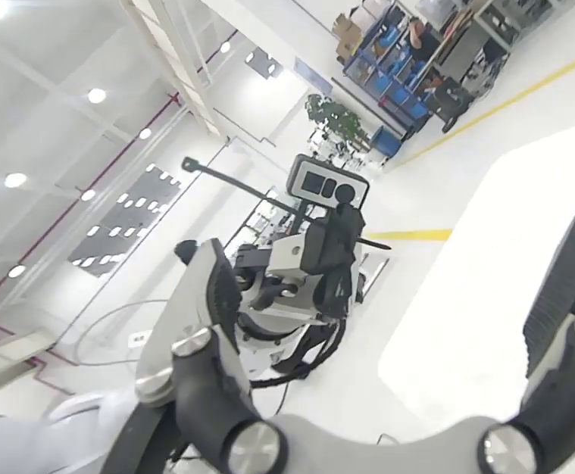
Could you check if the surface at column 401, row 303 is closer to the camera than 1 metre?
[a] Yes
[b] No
[b] No
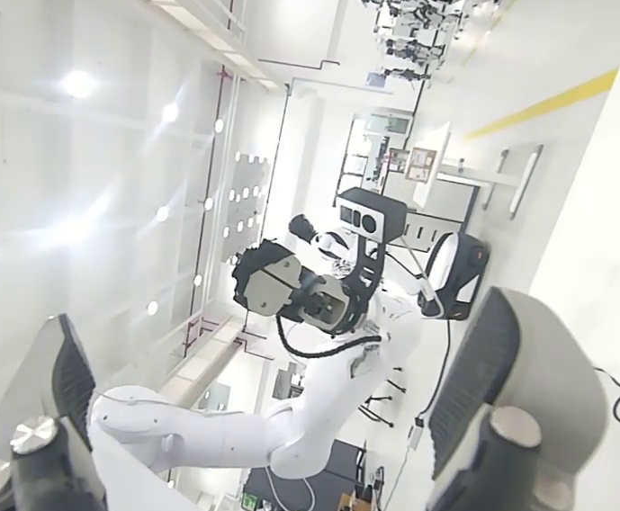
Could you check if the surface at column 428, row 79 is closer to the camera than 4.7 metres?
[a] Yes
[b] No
[b] No
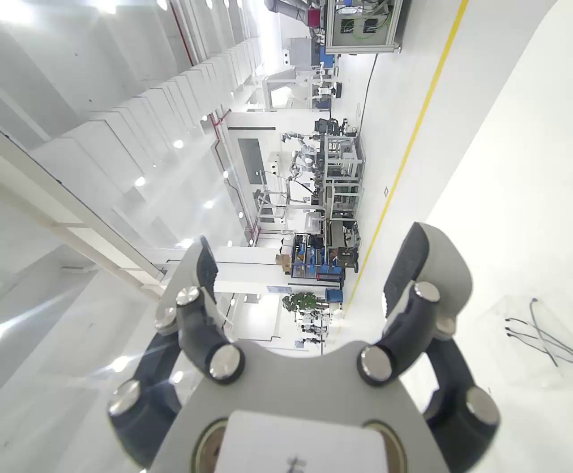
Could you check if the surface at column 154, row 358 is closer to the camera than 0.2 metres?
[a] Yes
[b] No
[a] Yes
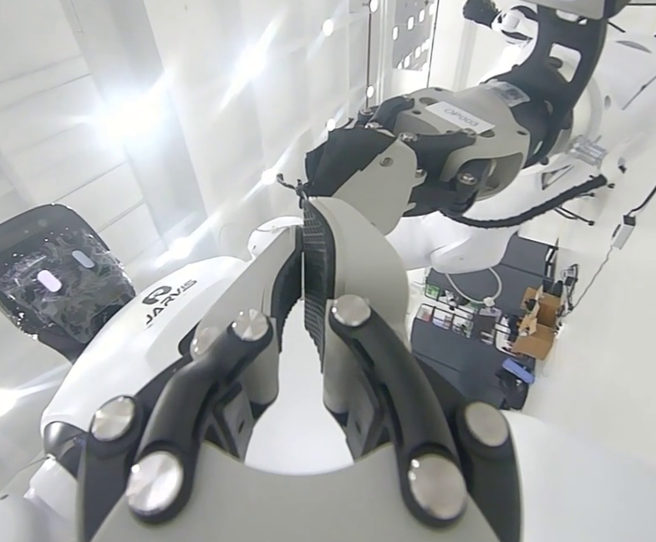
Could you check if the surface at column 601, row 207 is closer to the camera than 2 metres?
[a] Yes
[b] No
[b] No
